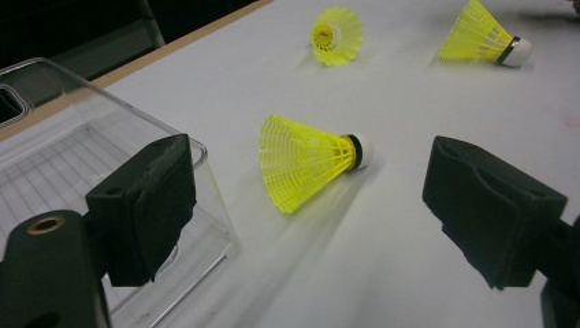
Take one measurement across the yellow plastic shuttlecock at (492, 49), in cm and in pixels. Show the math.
Actual span ≈ 7.8 cm
Endpoints: (453, 26), (518, 65)
Span in pixels = √((518 − 453)² + (65 − 26)²) = 76 px
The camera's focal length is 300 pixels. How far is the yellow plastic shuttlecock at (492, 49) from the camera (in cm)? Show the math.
Depth = focal length × actual span ÷ span in pixels = 300 × 7.8 ÷ 76 = 30.8 cm
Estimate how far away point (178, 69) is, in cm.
41.1
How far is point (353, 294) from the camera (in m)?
0.163
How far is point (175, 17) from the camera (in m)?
1.797
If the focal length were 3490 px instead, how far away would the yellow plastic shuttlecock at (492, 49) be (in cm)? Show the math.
Depth = focal length × actual span ÷ span in pixels = 3490 × 7.8 ÷ 76 = 358.2 cm
